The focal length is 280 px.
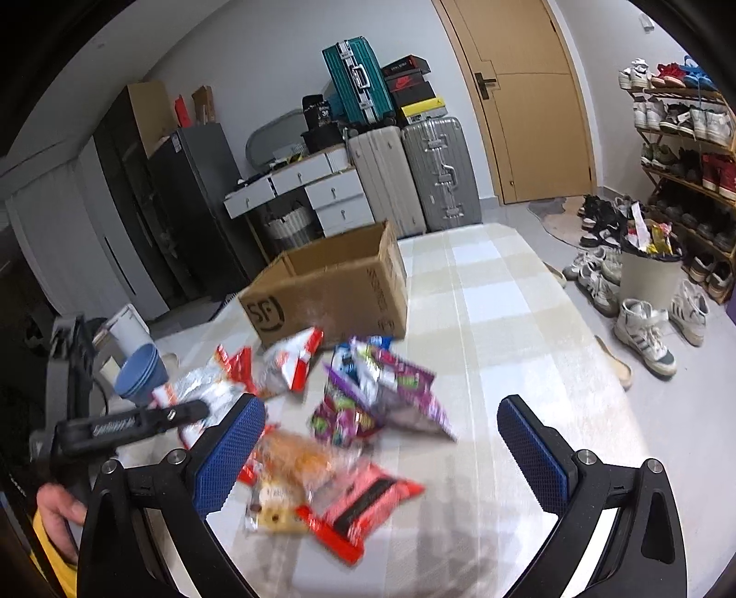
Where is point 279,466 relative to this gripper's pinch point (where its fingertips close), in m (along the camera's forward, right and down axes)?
(0.069, -0.083, 0.083)

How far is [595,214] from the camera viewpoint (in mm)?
1384

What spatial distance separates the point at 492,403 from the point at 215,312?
2.439m

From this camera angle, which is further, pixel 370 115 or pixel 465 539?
pixel 370 115

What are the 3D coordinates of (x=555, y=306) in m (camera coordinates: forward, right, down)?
(0.323, 0.233, -0.017)

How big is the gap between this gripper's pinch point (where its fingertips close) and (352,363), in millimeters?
190

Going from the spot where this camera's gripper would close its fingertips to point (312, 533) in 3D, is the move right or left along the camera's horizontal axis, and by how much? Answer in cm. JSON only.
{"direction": "left", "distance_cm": 6.0}

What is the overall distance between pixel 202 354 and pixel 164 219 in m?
2.499

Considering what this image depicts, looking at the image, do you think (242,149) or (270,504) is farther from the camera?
(242,149)

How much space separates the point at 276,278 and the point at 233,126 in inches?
97.62

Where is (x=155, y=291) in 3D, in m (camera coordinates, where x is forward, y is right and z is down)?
(2.533, -2.636, -0.329)

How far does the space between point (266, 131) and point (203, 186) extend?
0.699 m

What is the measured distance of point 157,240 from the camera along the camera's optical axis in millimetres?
2148

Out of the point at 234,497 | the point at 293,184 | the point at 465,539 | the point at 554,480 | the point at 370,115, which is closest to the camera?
the point at 554,480

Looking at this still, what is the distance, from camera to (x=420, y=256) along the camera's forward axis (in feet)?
1.815

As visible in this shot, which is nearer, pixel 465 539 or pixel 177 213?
pixel 465 539

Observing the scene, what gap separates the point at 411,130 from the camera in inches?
56.59

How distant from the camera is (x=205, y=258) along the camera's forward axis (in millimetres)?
2169

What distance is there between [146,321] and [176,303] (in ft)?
2.578

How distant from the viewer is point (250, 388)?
1.068 feet

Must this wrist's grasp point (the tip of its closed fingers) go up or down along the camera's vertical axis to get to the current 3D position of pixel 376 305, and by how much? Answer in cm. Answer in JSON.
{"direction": "up", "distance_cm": 5.4}

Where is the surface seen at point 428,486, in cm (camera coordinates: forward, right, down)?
(20.6, 4.0, 14.1)

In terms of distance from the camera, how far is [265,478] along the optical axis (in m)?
0.225

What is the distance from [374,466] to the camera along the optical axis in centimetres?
22.8

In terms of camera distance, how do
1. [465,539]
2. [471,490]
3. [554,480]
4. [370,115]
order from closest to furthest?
[554,480], [465,539], [471,490], [370,115]

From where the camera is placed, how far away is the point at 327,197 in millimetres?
1781

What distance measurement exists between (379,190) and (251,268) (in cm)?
130.6
